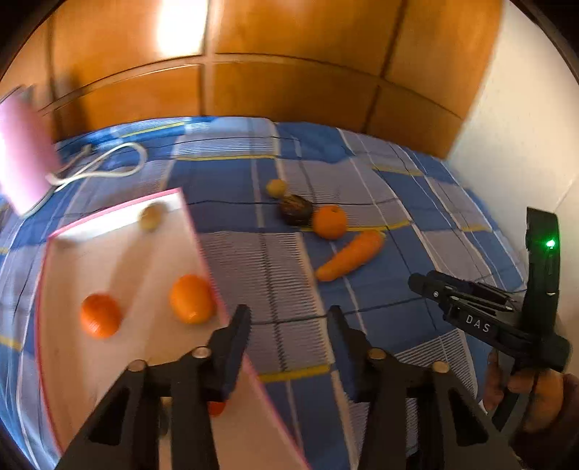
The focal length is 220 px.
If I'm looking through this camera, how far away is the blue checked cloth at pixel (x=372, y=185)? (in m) 0.33 m
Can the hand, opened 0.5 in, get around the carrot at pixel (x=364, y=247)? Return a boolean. false
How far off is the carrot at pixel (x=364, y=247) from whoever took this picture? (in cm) 22 cm
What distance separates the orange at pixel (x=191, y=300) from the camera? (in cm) 15 cm
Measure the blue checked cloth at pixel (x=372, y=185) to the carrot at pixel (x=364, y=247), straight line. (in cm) 16 cm
